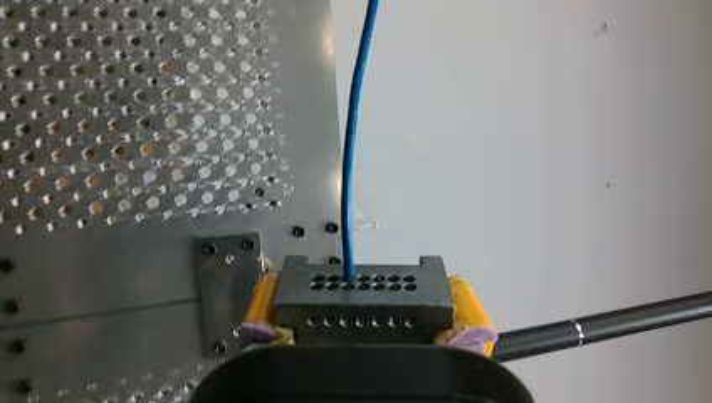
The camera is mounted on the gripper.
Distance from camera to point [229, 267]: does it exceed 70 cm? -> No.
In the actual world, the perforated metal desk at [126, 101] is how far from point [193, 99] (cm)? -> 4.8
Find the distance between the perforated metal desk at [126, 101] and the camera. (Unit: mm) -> 378
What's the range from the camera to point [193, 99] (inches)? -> 15.4
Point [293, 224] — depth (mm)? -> 422
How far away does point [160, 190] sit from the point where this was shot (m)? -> 0.390
